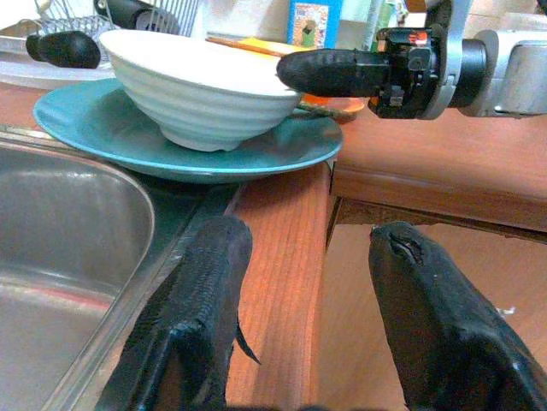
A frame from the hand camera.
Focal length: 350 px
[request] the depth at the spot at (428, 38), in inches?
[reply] 9
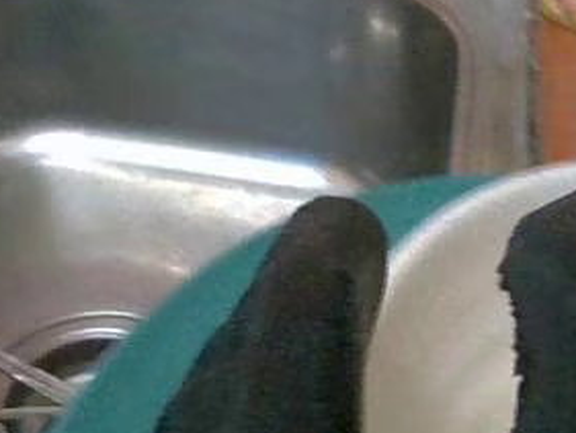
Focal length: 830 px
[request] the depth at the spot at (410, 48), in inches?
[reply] 17
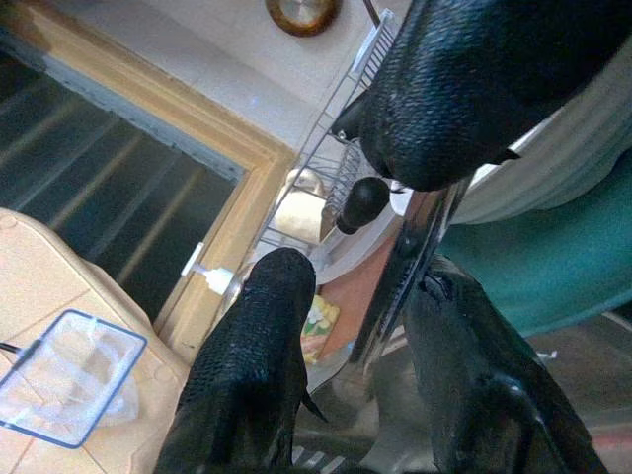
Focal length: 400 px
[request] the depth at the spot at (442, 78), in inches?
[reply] 2
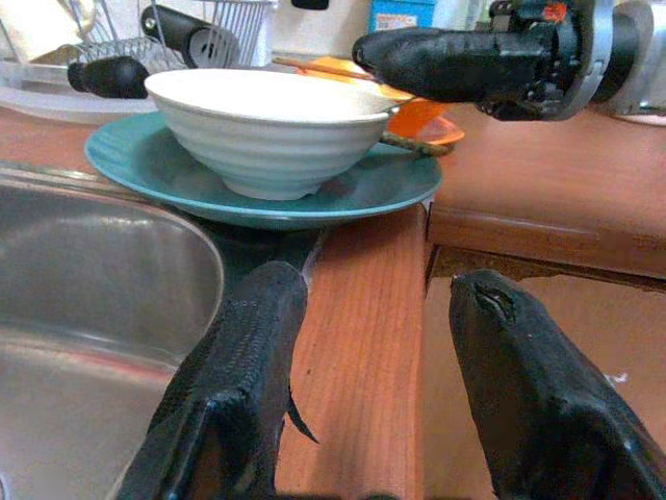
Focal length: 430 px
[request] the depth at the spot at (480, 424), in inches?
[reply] 3
